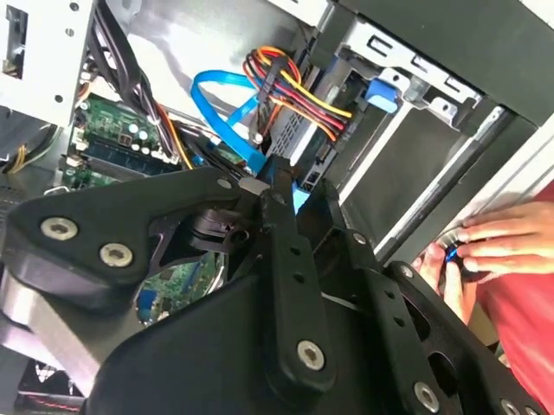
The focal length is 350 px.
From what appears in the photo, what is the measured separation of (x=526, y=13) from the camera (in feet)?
0.487

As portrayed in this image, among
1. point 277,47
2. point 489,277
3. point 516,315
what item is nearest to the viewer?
point 277,47

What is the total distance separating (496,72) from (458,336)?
133mm

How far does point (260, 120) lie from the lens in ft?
0.922

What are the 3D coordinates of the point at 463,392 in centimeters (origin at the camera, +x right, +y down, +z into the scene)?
(4.6, 4.6, 8.3)

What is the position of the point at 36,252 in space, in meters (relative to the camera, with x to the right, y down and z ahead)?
(-0.043, 0.008, 0.061)

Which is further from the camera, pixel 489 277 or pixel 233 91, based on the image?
pixel 489 277

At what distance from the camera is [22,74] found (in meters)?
0.147

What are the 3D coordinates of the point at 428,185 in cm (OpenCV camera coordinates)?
(9.5, -1.3, 21.3)

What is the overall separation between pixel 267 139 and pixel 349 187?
0.085 meters

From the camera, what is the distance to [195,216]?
4.10 inches

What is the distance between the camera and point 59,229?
6.6cm

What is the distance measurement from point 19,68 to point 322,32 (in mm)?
132

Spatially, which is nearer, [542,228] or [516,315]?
[542,228]

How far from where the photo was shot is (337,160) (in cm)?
20.3

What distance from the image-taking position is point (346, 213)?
0.306 meters

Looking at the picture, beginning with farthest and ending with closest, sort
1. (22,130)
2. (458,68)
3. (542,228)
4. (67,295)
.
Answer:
(542,228)
(22,130)
(458,68)
(67,295)

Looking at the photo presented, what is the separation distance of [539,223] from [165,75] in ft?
1.492

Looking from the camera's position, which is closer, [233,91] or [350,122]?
[350,122]

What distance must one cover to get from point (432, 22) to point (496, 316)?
703 mm

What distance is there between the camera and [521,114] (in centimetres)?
17.6

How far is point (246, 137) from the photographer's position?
34.7 centimetres

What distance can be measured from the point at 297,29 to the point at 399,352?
292 millimetres
